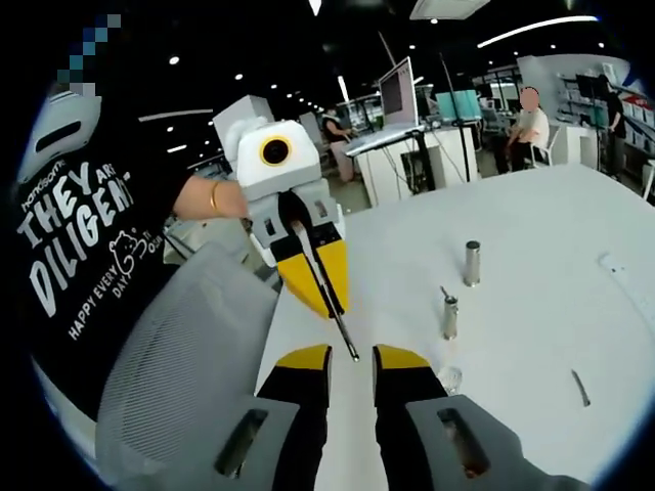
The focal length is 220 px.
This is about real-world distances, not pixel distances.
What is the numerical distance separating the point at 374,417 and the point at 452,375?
9.9 centimetres

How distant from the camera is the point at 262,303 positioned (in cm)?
36.2

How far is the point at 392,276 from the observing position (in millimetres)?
341

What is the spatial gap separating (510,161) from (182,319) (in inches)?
101.63

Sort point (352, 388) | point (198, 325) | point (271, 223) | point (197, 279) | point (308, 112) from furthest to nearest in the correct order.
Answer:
point (308, 112)
point (197, 279)
point (198, 325)
point (352, 388)
point (271, 223)

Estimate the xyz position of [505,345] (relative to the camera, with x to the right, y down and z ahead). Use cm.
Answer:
(18.2, 10.7, 17.2)

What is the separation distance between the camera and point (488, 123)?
2.85 meters

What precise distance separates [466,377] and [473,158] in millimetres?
2169

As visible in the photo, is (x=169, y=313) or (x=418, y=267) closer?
(x=169, y=313)

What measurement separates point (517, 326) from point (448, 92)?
6.055 ft

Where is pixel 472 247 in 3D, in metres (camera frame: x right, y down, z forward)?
(0.162, -0.003, 0.235)

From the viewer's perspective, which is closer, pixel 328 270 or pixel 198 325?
pixel 328 270

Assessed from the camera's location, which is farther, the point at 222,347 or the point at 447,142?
the point at 447,142

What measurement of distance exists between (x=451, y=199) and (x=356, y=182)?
11.161 feet

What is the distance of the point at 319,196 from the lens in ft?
0.62

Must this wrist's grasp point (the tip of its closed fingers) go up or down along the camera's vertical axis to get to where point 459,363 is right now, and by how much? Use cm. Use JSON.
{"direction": "down", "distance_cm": 6.1}

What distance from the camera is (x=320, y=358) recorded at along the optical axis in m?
0.09

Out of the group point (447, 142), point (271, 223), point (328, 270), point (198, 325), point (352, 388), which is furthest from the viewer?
point (447, 142)

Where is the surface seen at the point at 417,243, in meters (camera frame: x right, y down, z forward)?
(0.142, -0.010, 0.390)

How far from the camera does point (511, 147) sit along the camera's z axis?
4.900 feet

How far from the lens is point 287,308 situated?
0.36 meters

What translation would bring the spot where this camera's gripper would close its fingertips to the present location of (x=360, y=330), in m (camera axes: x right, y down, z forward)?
(0.021, 0.046, 0.146)

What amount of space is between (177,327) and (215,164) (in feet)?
17.95

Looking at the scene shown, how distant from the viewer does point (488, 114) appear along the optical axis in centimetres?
276.5

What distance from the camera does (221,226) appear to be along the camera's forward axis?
2.12m

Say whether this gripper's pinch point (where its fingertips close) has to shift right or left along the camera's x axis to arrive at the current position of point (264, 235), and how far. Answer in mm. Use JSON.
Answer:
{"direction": "left", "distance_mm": 65}

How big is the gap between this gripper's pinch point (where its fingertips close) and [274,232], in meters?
0.10
